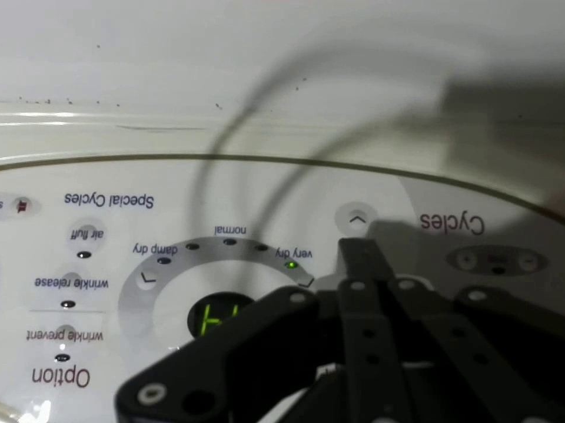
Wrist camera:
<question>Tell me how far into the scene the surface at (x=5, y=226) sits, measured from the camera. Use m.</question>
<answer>0.20m, roughly.</answer>
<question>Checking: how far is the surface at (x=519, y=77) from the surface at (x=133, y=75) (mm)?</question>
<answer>The distance is about 183mm.</answer>
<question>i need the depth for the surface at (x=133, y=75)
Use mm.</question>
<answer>206mm or so.</answer>
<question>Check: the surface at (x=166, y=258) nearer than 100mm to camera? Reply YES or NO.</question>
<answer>NO.</answer>
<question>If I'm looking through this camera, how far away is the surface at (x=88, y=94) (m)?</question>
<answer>0.21m or so.</answer>
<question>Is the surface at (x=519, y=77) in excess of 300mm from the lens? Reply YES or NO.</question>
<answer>NO.</answer>
